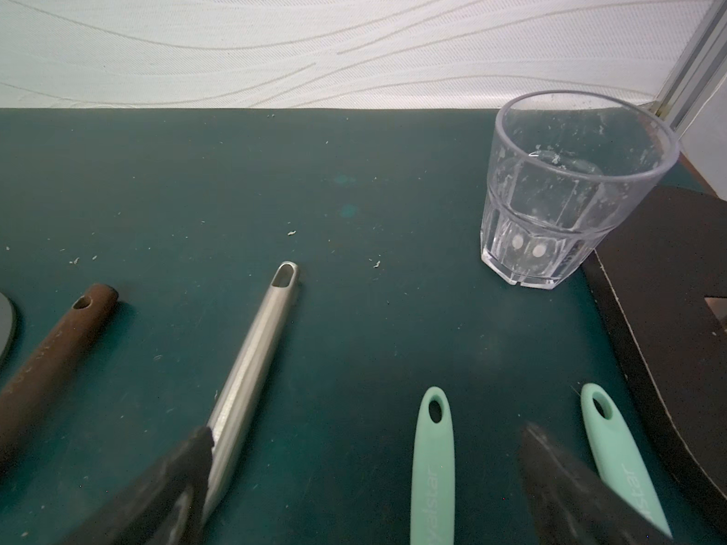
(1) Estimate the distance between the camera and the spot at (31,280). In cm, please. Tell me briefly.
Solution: The camera is 24.2 cm from the spot at (31,280).
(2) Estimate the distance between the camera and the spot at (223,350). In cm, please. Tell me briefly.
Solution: The camera is 20.0 cm from the spot at (223,350).
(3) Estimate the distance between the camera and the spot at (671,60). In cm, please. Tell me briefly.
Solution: The camera is 31.8 cm from the spot at (671,60).
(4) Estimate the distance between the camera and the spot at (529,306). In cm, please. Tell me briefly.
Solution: The camera is 21.1 cm from the spot at (529,306).
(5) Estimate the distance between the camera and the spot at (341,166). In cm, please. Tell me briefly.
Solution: The camera is 32.0 cm from the spot at (341,166).
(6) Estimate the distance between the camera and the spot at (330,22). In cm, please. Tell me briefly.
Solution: The camera is 34.8 cm from the spot at (330,22).
